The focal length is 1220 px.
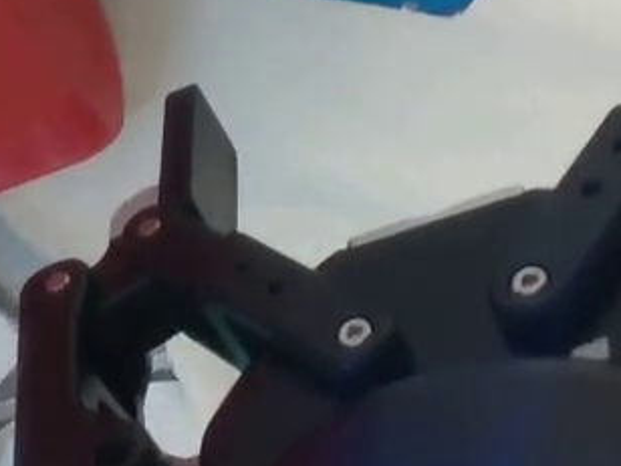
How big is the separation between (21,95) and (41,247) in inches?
2.68

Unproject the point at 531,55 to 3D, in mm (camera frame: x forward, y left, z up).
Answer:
(406, -72, 58)

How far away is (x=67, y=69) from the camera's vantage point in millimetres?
325

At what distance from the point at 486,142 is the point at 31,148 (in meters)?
0.166

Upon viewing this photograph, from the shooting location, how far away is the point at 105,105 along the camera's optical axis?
1.141 ft

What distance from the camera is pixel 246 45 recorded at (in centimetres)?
37.2

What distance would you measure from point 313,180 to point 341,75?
0.193 ft

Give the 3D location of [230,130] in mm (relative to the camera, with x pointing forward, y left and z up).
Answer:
(407, 27, 34)

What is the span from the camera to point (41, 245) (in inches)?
16.28

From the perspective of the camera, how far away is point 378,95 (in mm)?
408

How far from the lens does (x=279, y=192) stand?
0.448 meters

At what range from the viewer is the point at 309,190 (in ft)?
1.478

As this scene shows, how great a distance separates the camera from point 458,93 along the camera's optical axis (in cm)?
41.7

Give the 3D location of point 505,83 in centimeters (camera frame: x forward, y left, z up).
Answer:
(41.7, -6.5, 5.0)

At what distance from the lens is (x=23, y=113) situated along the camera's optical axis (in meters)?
0.371
